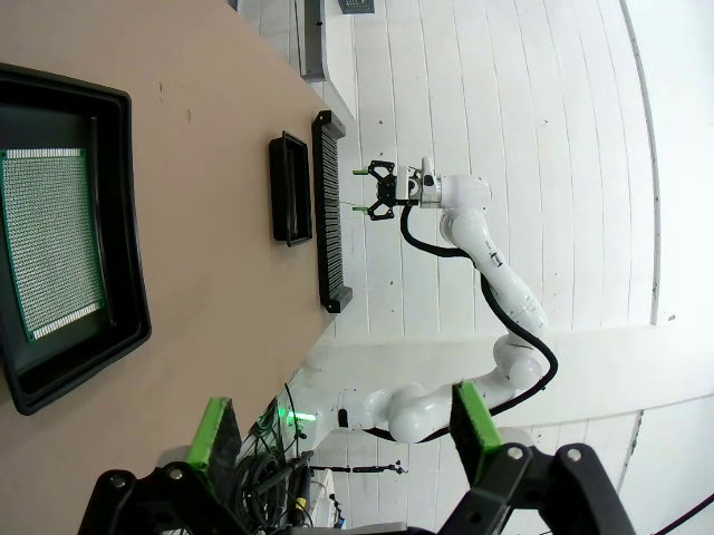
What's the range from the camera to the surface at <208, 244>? about 0.43 metres
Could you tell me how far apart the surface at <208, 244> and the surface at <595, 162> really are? about 2.10 metres
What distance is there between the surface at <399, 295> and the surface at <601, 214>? about 1.19 metres
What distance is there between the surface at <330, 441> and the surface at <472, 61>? about 2.32 metres
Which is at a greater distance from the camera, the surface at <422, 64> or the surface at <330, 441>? the surface at <330, 441>
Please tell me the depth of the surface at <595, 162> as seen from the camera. about 1.85 metres
